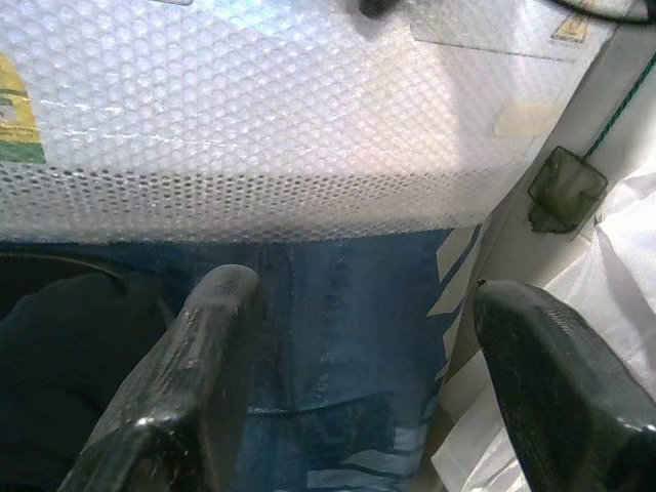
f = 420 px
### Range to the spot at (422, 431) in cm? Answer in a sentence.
Relative to the camera, the spot at (422, 431) sits at a depth of 54.5 cm.

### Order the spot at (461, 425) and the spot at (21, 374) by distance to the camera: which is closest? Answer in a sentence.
Between the spot at (461, 425) and the spot at (21, 374), the one closer to the camera is the spot at (21, 374).

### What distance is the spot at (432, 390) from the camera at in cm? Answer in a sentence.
The estimated depth of the spot at (432, 390) from the camera is 53.4 cm.

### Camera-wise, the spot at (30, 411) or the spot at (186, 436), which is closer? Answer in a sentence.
Of the two, the spot at (30, 411) and the spot at (186, 436), the one nearest the camera is the spot at (186, 436).

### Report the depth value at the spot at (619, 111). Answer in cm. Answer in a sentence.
The estimated depth of the spot at (619, 111) from the camera is 44.0 cm.

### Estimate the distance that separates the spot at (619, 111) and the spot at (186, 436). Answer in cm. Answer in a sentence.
The Euclidean distance from the spot at (619, 111) to the spot at (186, 436) measures 53.8 cm.

